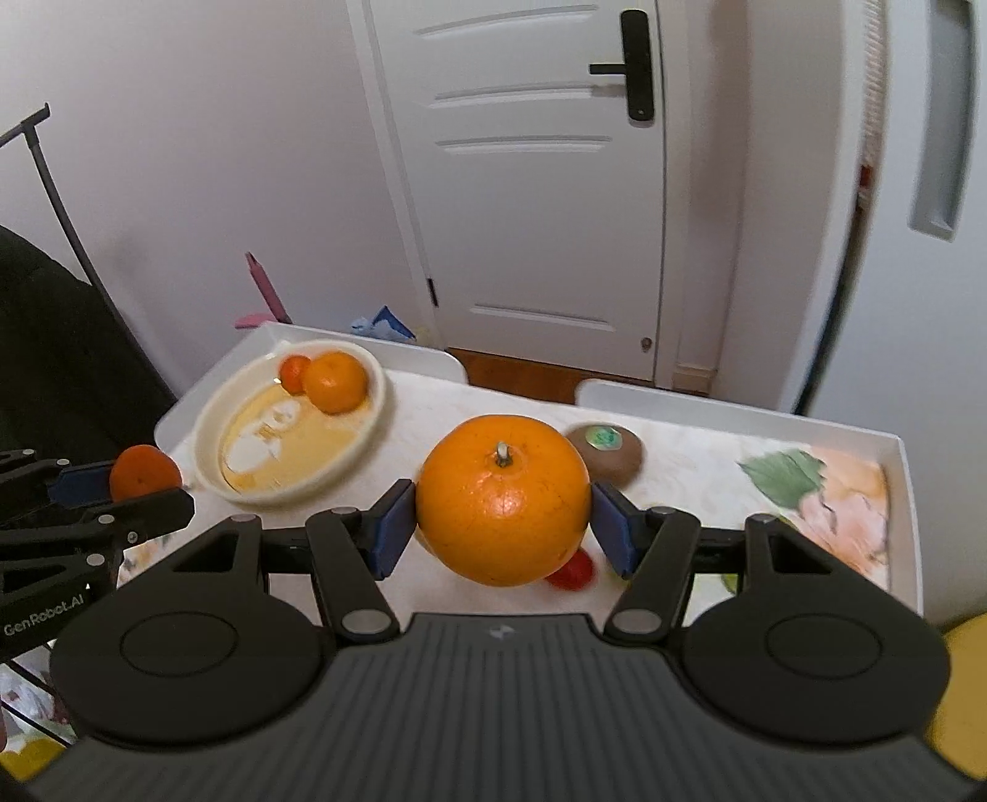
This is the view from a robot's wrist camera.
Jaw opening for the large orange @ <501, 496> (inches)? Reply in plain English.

The physical width of the large orange @ <501, 496> comes out to 1.9 in.

